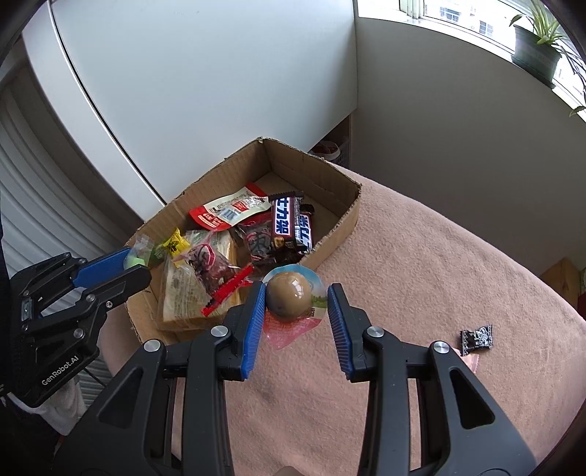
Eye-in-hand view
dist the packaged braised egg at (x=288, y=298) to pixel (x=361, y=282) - 13 centimetres.
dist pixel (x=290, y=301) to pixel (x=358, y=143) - 75 centimetres.
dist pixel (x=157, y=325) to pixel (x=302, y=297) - 17 centimetres.
